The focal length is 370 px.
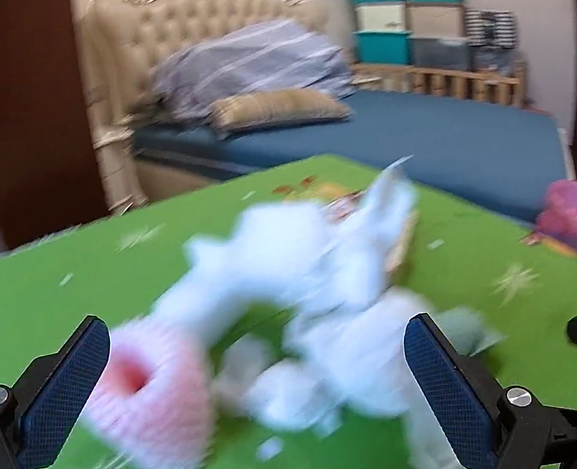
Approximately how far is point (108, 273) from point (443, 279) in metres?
0.339

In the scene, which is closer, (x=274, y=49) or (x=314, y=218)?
(x=314, y=218)

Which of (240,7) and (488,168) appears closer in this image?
(488,168)

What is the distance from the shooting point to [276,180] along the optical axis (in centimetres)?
56.0

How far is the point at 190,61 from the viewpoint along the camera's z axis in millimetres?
1554

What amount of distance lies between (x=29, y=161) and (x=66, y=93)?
15.8cm

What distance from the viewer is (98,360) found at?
9.6cm

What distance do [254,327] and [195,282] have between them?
0.059 metres

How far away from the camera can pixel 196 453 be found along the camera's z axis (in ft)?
0.554

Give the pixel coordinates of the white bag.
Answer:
(313, 291)

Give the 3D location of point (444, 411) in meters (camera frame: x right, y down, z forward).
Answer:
(0.043, 0.047, 0.084)

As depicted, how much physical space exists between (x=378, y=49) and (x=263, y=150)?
261.9 cm

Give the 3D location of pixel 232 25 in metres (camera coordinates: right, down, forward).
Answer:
(-0.339, -1.361, 2.090)

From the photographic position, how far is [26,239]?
0.620 m

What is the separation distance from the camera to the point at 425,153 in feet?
3.498

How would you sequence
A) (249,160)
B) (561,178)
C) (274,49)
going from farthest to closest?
(274,49), (249,160), (561,178)

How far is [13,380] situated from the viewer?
0.218 m

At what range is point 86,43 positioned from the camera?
4.931 ft
